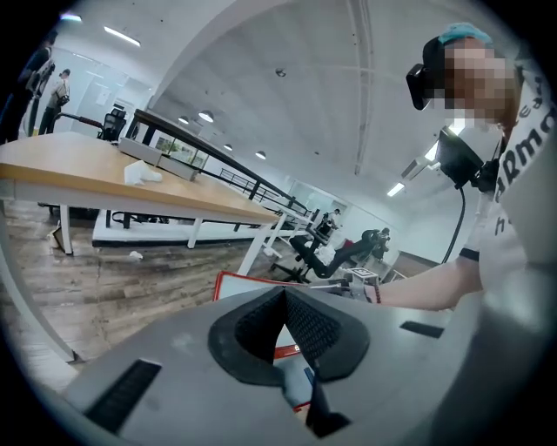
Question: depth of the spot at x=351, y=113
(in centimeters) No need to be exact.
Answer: 241 cm.

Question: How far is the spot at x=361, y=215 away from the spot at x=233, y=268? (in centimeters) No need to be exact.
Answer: 522 cm.

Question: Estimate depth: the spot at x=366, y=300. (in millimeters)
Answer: 241 mm.

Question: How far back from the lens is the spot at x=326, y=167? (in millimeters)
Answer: 5406 mm.

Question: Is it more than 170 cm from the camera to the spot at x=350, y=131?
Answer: Yes.

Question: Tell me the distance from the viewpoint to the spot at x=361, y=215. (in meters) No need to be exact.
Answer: 4.86 m.

